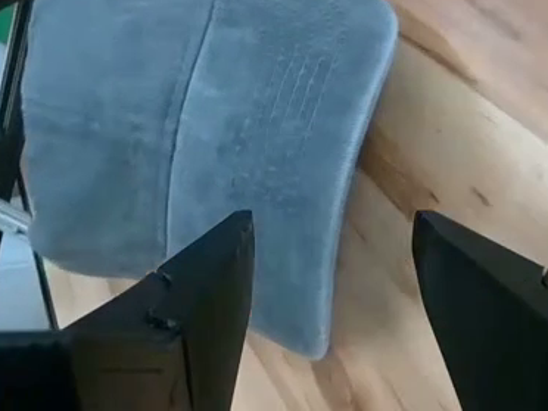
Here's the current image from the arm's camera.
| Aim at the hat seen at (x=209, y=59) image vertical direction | up |
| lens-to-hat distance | 6 inches |
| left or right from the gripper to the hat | left |
